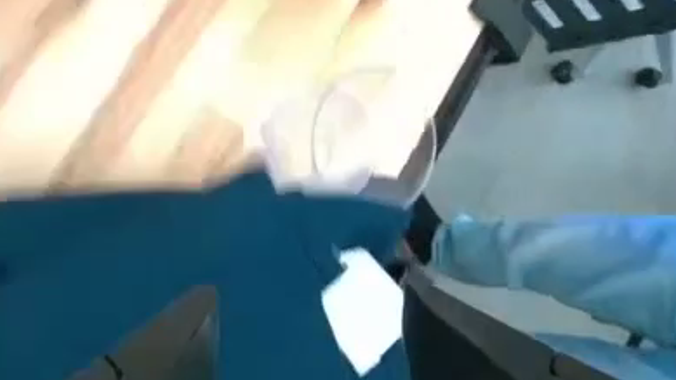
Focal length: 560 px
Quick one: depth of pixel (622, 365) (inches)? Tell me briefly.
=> Pixel (622, 365) sits 30.2in from the camera.
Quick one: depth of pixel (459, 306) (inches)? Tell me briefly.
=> Pixel (459, 306) sits 3.7in from the camera.
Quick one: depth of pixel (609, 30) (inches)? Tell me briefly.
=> Pixel (609, 30) sits 26.3in from the camera.
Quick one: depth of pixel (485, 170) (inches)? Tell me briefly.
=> Pixel (485, 170) sits 62.2in from the camera.
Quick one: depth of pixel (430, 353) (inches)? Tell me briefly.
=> Pixel (430, 353) sits 3.7in from the camera.
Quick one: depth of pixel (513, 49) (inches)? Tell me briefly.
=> Pixel (513, 49) sits 17.1in from the camera.
